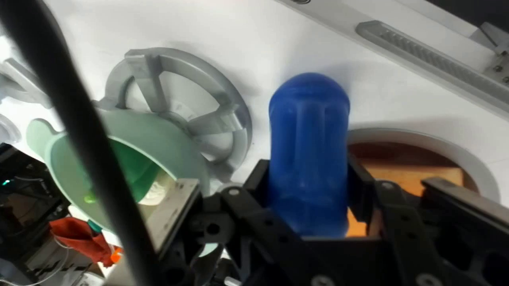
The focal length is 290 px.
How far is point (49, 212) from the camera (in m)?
1.338
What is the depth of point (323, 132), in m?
0.138
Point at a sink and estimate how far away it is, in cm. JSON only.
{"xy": [465, 161], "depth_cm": 20.4}
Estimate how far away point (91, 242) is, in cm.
101.9
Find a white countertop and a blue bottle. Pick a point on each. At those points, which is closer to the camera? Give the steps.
White countertop: at (246, 36), depth ≈ 19.4 cm
Blue bottle: at (308, 155), depth ≈ 13.3 cm
Compare the depths: 13.3 < 19.4
Closer to the camera: blue bottle
